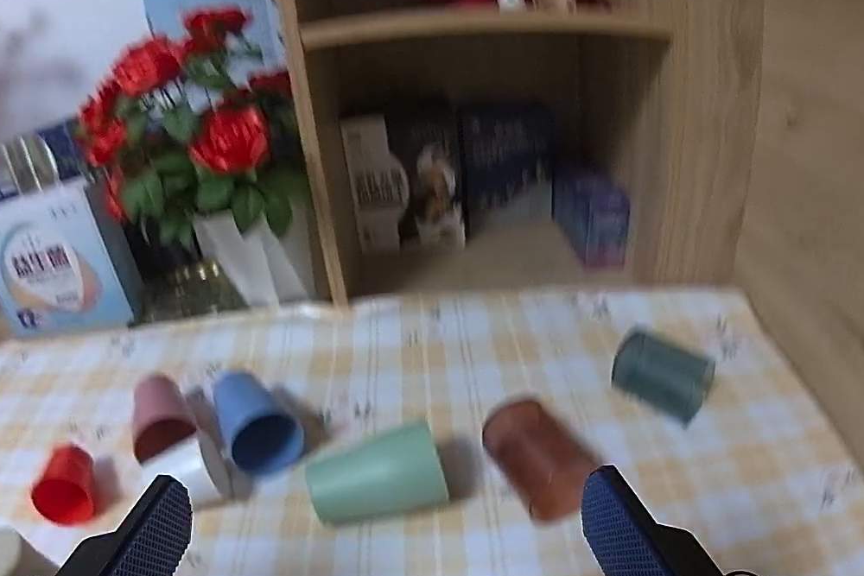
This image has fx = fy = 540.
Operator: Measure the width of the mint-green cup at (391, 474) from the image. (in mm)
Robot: Side to side, the width of the mint-green cup at (391, 474) is about 61 mm.
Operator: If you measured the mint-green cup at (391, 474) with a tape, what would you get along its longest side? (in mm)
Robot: The span of the mint-green cup at (391, 474) along its longest direction is 103 mm.
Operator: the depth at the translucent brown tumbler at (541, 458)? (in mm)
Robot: The camera's distance to the translucent brown tumbler at (541, 458) comes out to 385 mm.
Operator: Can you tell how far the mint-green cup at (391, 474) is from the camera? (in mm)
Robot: The mint-green cup at (391, 474) has a depth from the camera of 398 mm.
